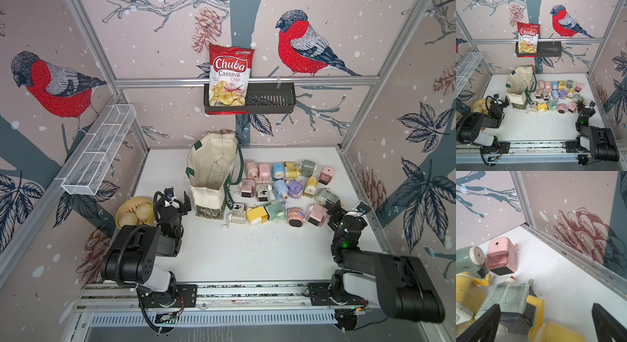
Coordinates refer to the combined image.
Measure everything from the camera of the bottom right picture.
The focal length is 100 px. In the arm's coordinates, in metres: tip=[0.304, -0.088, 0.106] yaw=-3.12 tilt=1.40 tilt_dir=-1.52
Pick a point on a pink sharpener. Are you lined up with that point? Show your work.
Pink sharpener: at (503, 256)
Where the gripper would land if lowered straight down: (555, 331)
Offset right in the image ≈ -0.116 m
Offset up in the image ≈ 0.144 m
Image right, in the arm's axes = (cos(yaw), sin(yaw)) = (cos(-3.12), sin(-3.12)) = (-1.000, -0.022)
Image up, in the arm's axes = (-sin(yaw), cos(yaw)) = (0.022, -1.000)
Move = offset right × image right + offset up × image up = -0.116 × (-1.000, -0.022) + 0.144 × (0.022, -1.000) = (0.119, -0.141) m
Goal = tip + move = (0.304, -0.088) + (0.119, -0.141) = (0.423, -0.229) m
Length of the move = √(0.119² + (-0.141)²) = 0.185 m
Lined up (within 0.02 m)? 0.185 ≥ 0.02, so no
